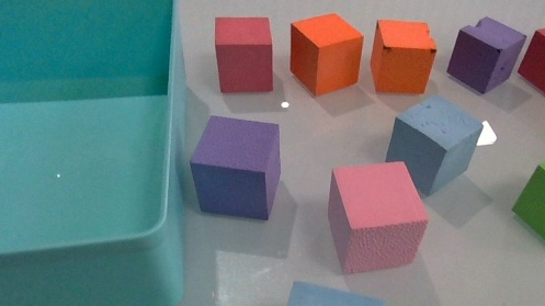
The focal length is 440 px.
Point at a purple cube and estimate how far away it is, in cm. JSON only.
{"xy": [235, 162], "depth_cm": 33.3}
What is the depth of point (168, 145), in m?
0.279
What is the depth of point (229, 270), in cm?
34.8
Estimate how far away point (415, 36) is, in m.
0.487
